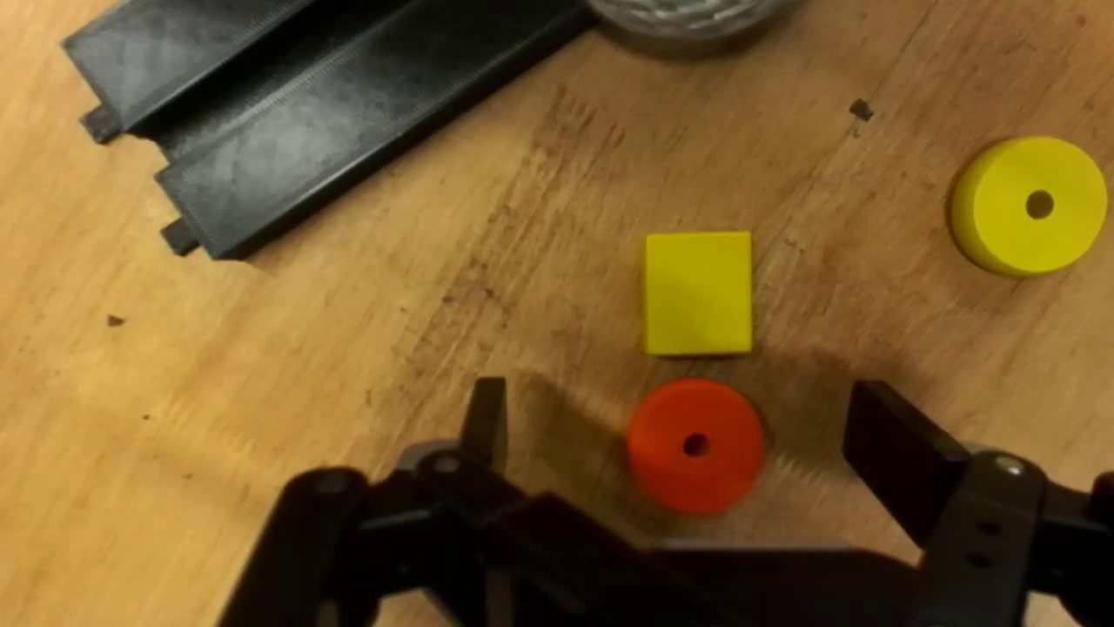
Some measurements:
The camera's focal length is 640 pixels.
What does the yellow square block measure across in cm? about 2.8 centimetres
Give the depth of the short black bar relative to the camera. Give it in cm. about 15.6 centimetres
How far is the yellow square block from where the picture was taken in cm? about 16.6 centimetres
